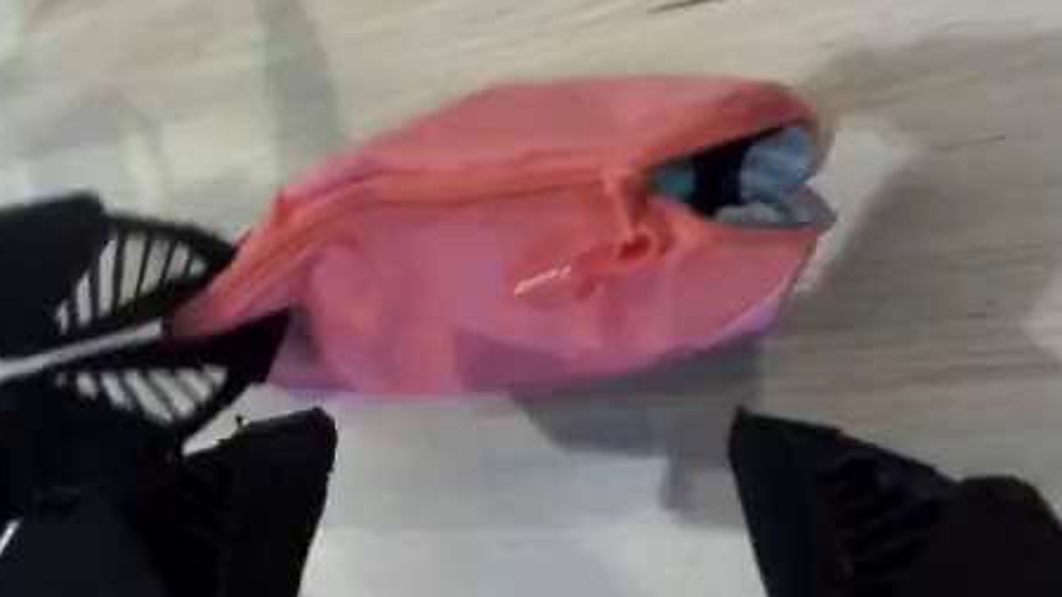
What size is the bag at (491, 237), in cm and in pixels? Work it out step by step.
Physical size ≈ 18.7 cm
Edges: (234, 256), (832, 212)
Size in the image = sqrt((832 - 234)^2 + (256 - 212)^2) = 600 px
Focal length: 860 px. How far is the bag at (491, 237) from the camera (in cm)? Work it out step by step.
Distance from the camera = focal length * physical size / size in the image = 860 * 18.7 / 600 = 26.8 cm
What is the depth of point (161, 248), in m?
0.28
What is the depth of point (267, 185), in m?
0.36
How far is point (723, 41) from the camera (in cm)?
28.8
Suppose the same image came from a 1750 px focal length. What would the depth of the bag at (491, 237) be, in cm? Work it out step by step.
Distance from the camera = focal length * physical size / size in the image = 1750 * 18.7 / 600 = 54.5 cm
